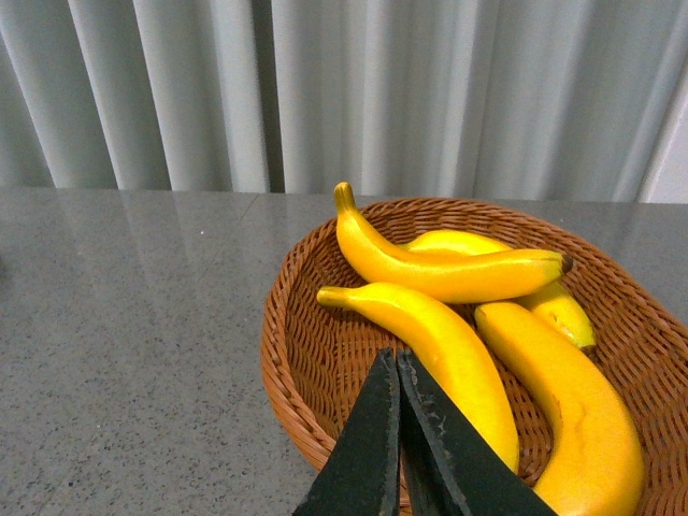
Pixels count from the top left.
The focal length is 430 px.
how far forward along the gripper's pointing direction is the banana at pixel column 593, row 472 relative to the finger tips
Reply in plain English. Counting only the direction the gripper points, the banana at pixel column 593, row 472 is ahead of the jaw tips by 1.7 inches.
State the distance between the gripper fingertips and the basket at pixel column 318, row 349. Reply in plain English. Measured at the fingertips, my distance to the basket at pixel column 318, row 349 is 8.1 inches.
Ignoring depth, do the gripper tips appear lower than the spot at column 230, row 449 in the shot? No.
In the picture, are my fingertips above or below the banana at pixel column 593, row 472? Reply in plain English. The fingertips appear above the banana at pixel column 593, row 472 in the picture.
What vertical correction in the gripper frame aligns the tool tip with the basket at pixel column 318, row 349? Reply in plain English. In the gripper's frame, the vertical correction needed to align with the basket at pixel column 318, row 349 is 5.3 inches down.
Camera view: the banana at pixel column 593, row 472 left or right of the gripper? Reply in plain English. To bring the tool in line with the banana at pixel column 593, row 472, nudge it right.
